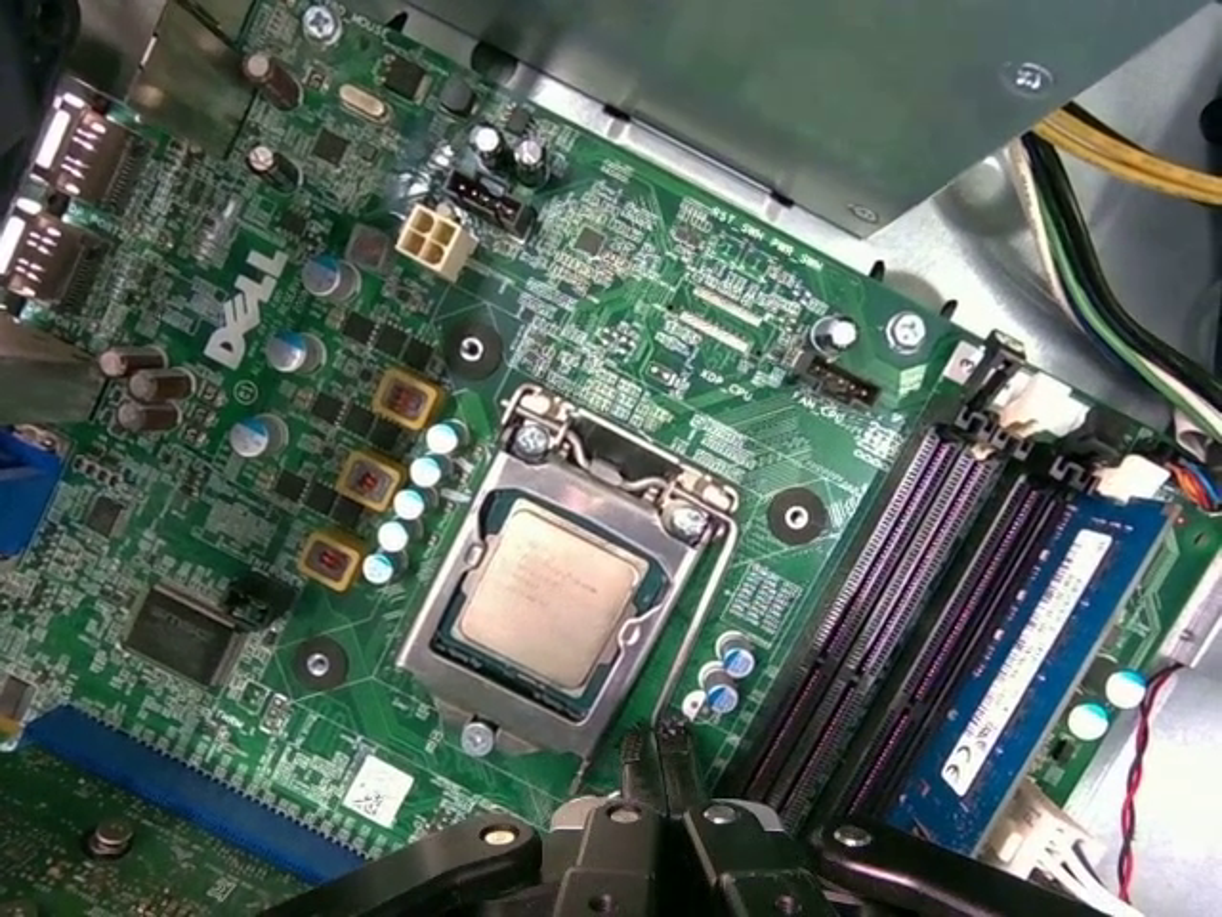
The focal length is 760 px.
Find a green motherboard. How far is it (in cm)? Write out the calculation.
Pixel: (642, 300)
Endpoints: (65, 301), (785, 661)
Size in pixels = √((785 - 65)² + (661 - 301)²) = 805 px
True size ≈ 16.7 cm
Distance from the camera = focal length · true size / size in pixels = 760 · 16.7 / 805 = 15.8 cm
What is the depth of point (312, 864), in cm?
15.5
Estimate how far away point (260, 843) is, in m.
0.155
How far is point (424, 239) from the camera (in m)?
0.145
